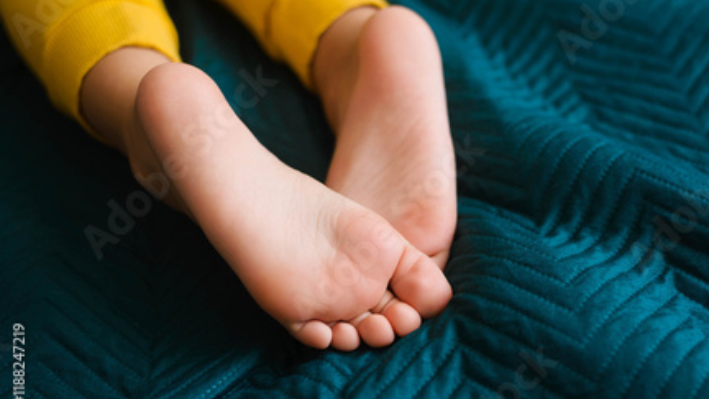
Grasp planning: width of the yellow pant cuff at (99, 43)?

6.3 centimetres

